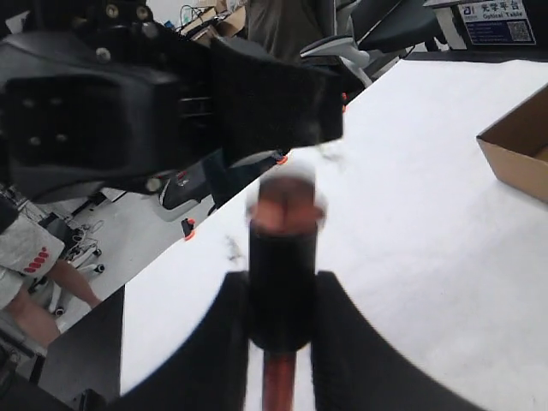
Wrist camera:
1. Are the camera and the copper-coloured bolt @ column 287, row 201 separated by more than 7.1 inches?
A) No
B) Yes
A
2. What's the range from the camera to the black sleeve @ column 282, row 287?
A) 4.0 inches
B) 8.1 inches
A
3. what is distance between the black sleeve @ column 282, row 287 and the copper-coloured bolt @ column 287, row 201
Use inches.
0.8 inches
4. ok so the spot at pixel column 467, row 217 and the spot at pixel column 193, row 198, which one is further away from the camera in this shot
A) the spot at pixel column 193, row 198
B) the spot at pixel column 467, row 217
A
